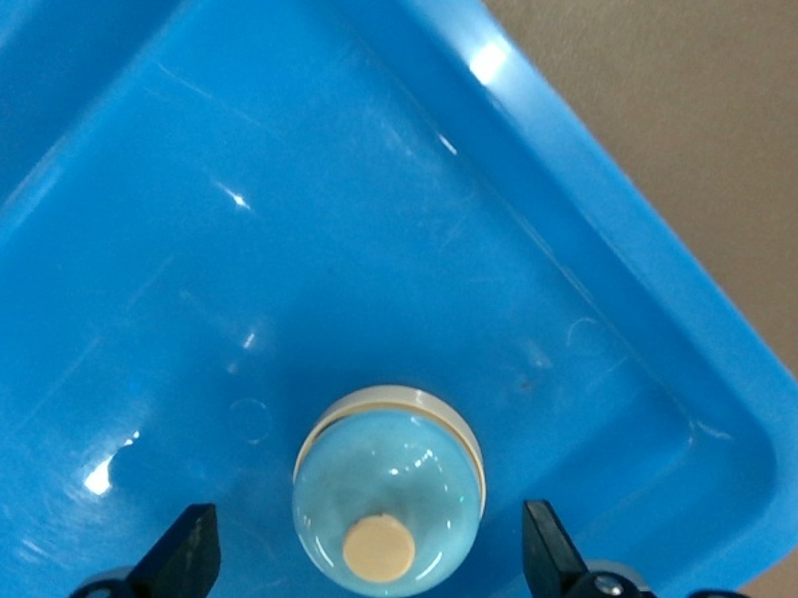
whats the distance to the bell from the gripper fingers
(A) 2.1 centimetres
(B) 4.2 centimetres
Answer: A
